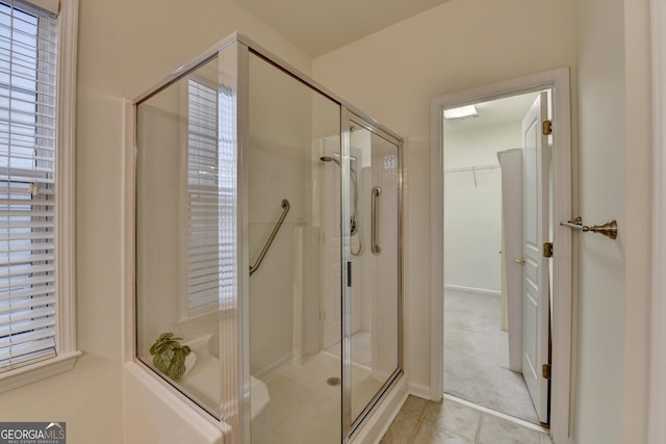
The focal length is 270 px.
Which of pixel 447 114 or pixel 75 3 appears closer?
pixel 75 3

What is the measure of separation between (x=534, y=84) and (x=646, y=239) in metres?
1.27

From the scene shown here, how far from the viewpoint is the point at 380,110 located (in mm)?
2209

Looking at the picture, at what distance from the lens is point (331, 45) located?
2395mm

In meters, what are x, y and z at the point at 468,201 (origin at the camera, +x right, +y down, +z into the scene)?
(2.28, -0.35, 4.53)

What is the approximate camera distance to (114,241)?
1.32 meters

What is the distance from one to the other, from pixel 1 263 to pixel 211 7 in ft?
5.84

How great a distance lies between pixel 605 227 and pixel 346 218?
1.15m

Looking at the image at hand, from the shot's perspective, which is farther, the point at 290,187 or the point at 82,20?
the point at 290,187

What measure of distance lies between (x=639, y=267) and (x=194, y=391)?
5.17ft

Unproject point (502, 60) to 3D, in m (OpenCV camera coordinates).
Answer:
(1.09, -1.04, 1.74)

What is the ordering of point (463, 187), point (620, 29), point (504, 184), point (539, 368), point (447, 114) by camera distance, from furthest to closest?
point (463, 187), point (447, 114), point (504, 184), point (539, 368), point (620, 29)

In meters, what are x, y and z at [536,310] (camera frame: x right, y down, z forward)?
(1.36, 0.59, 1.81)

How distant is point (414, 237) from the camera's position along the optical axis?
6.76 ft

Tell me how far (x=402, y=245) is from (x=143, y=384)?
174cm

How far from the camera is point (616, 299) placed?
0.99 meters

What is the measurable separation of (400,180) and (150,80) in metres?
1.69

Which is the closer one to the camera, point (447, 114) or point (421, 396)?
point (421, 396)

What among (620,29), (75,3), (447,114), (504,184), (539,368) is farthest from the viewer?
(447,114)

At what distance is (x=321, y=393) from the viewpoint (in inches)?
66.6

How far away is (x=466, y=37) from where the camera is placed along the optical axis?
1.85 m

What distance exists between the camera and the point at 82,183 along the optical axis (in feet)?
4.00

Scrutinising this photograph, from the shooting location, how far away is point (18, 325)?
1067 mm
